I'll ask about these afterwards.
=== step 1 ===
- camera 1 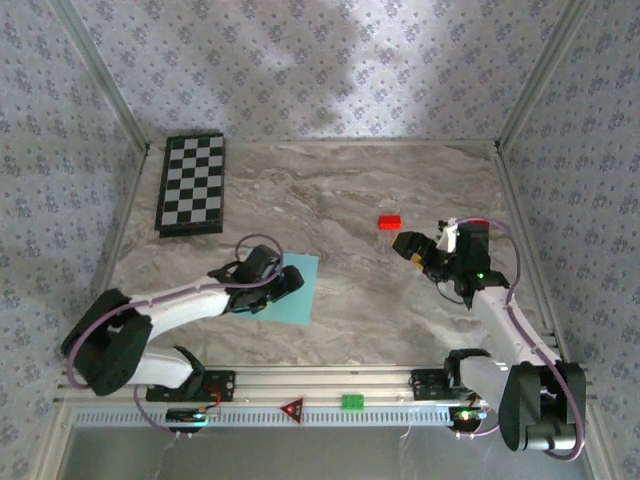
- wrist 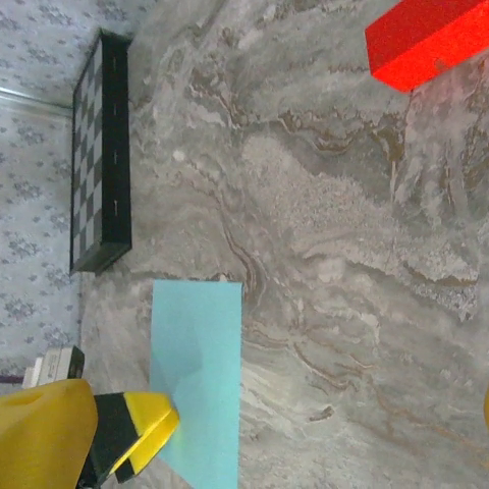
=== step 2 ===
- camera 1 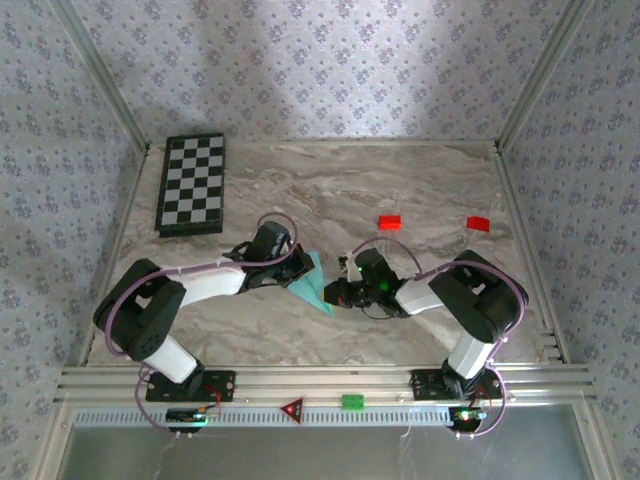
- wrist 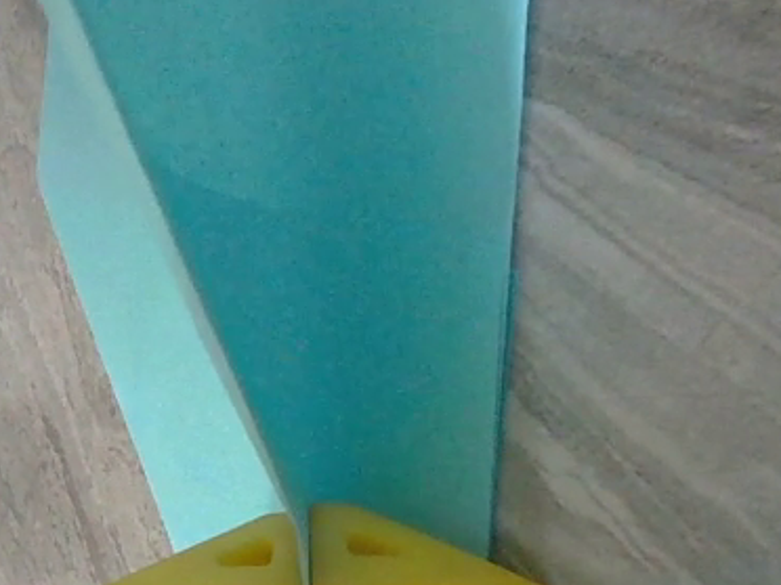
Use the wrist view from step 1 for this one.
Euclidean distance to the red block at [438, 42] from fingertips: 6.6 inches
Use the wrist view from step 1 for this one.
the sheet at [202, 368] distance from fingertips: 12.0 inches
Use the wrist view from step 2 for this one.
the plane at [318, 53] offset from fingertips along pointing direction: 0.9 inches
